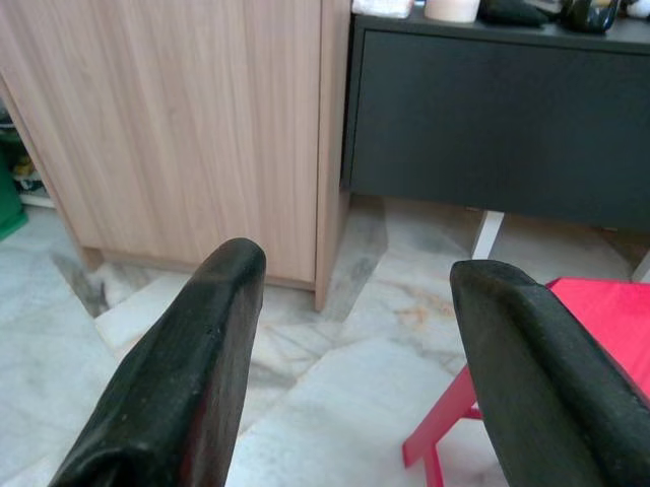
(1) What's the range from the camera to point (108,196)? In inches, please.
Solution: 31.6 in
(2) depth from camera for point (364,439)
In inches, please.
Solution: 27.3 in
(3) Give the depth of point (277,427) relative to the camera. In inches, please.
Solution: 27.7 in
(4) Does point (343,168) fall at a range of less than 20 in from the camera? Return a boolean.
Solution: False
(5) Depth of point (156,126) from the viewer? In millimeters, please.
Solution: 687 mm
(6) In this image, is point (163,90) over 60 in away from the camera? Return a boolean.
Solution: False
